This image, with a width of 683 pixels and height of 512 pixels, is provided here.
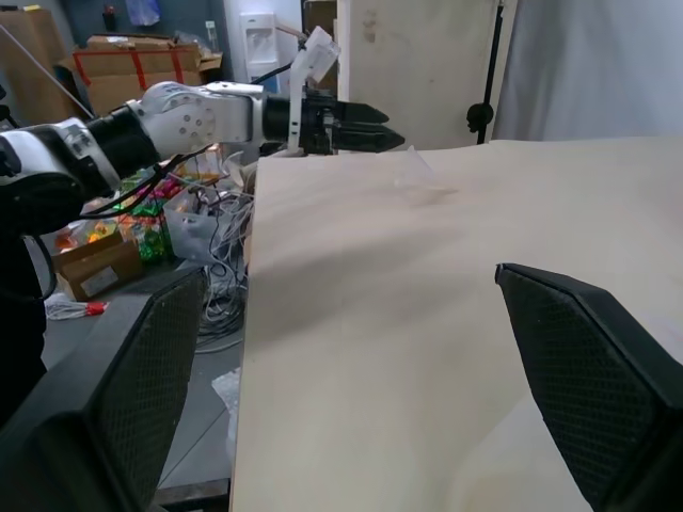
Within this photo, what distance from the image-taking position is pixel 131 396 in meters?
0.064

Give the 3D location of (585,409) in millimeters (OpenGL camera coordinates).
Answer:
(42, -26, -70)

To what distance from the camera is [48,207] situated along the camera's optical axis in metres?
0.323

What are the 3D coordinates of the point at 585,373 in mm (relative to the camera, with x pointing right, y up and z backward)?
(42, -20, -71)

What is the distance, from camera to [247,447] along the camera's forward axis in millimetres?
251

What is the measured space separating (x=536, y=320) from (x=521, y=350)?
0.011m

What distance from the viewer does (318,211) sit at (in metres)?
0.514

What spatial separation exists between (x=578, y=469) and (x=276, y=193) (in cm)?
52.5

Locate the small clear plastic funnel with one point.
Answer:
[426, 177]

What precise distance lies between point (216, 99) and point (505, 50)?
84.6 centimetres

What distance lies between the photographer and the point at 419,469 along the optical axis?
237 mm

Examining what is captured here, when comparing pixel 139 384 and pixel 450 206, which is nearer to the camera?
pixel 139 384

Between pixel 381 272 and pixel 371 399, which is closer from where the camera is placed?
pixel 371 399

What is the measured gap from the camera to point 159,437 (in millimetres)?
72

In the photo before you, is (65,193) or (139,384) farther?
(65,193)

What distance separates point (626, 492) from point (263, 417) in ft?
0.774

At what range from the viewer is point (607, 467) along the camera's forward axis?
0.215ft

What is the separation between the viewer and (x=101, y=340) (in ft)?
0.211
